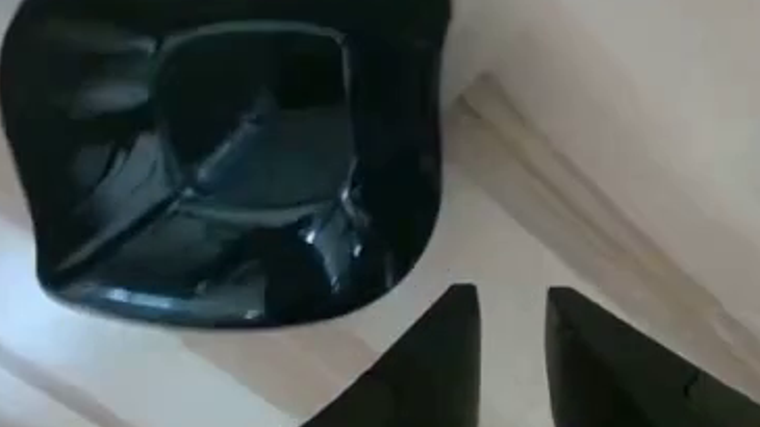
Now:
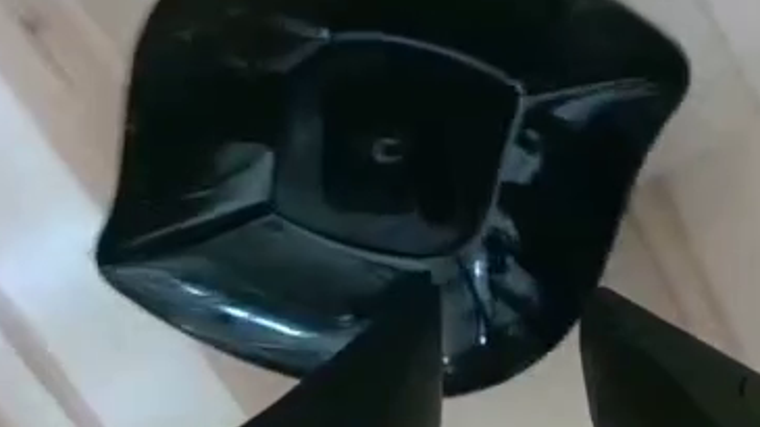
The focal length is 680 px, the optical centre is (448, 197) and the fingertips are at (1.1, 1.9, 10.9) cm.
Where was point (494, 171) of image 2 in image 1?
[345, 112]
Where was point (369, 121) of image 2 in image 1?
[227, 102]
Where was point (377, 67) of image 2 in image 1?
[214, 55]
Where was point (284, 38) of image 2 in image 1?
[126, 55]
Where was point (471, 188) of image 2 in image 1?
[331, 132]
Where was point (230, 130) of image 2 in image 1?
[113, 143]
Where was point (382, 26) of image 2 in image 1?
[205, 21]
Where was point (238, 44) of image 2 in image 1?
[88, 71]
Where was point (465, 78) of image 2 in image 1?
[289, 42]
